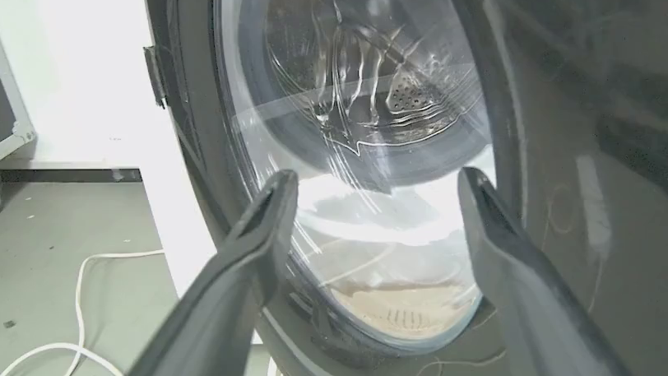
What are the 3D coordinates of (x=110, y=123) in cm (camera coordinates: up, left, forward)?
(17.0, 57.8, 110.7)

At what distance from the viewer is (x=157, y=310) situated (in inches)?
31.07

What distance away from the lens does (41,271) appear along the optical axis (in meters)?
0.908

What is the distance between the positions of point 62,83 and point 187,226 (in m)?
0.772

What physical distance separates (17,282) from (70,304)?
0.160m

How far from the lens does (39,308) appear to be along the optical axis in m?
0.820

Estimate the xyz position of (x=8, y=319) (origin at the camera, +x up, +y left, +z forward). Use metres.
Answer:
(-0.238, 0.589, 0.802)

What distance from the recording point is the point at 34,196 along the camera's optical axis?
3.865ft

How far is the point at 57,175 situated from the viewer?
3.977ft

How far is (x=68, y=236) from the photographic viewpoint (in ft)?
3.305

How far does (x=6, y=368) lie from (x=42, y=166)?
25.78 inches

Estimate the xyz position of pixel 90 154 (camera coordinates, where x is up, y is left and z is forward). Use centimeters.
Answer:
(9.3, 65.7, 116.6)

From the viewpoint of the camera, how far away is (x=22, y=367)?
28.00 inches

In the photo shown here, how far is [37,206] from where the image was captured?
1.133 m

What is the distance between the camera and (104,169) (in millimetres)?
1188

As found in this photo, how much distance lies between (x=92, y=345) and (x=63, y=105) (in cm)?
65.8
